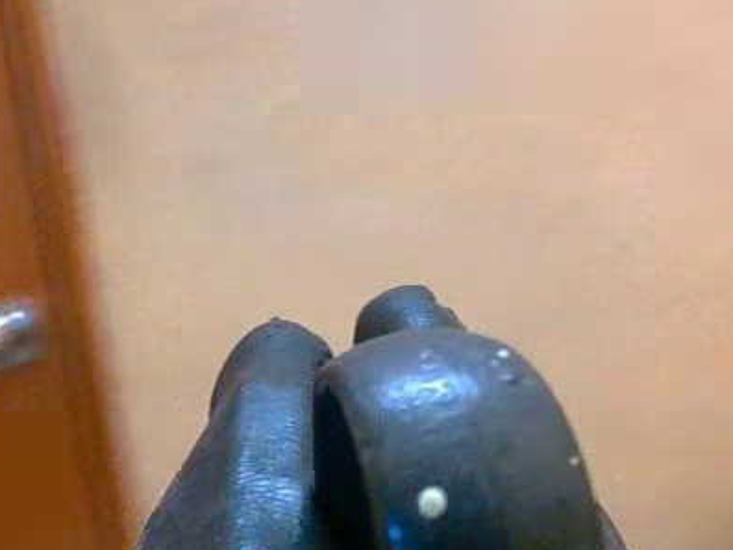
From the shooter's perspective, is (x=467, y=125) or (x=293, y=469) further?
(x=467, y=125)

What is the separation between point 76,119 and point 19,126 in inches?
2.25

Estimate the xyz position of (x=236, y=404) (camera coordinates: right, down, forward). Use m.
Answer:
(-0.012, 0.012, 0.069)

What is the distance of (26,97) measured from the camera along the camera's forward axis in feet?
1.93

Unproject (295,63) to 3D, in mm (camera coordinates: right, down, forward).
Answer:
(-53, -154, 559)

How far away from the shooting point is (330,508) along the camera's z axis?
0.196 ft

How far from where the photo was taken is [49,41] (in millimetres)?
582

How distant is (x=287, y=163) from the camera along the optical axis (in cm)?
57.0

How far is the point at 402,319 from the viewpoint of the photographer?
89mm

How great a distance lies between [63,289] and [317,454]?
0.61 m

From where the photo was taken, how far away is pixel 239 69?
22.22 inches

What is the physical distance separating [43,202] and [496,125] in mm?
366

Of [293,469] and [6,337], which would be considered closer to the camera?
[293,469]

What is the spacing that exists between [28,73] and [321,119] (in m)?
0.24

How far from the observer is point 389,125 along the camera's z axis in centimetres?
56.0

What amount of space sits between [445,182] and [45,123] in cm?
31.9

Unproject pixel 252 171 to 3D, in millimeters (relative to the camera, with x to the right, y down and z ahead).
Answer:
(-87, -79, 574)

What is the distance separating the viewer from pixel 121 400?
2.049ft

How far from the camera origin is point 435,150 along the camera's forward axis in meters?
0.56

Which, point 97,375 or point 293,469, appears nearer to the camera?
point 293,469

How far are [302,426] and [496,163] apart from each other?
0.51 metres
